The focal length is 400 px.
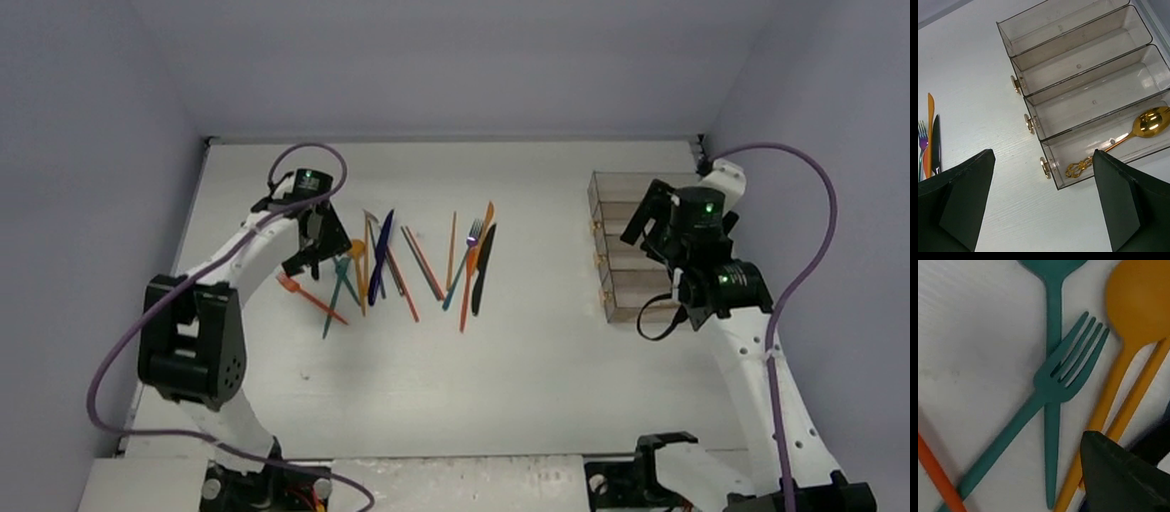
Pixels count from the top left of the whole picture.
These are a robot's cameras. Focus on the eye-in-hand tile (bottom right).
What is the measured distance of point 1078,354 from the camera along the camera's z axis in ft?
0.68

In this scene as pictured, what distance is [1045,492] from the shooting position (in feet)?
0.76

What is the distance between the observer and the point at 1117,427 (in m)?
0.22

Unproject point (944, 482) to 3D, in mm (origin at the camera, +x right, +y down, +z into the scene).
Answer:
(-54, 53, 213)

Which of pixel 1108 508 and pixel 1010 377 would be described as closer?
pixel 1108 508

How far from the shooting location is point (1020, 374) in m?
0.21

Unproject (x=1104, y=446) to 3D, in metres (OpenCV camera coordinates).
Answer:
(0.018, 0.018, 0.124)

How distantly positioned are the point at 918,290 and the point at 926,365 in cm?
3.7

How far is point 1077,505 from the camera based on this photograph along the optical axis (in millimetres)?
238

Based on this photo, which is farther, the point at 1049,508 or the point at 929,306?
the point at 1049,508

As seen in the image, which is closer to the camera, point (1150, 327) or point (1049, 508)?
point (1150, 327)

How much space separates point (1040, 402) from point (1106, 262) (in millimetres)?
76

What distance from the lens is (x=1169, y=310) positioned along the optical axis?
20.2 cm

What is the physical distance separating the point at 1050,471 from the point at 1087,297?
0.10 metres

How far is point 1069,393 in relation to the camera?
0.684 feet

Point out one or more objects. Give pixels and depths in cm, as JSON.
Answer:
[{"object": "teal fork", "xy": [1066, 360], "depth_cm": 20.3}, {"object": "orange spoon", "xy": [1144, 294], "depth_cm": 19.8}]

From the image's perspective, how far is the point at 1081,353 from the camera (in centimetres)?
20.4

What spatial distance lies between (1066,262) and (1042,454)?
102mm
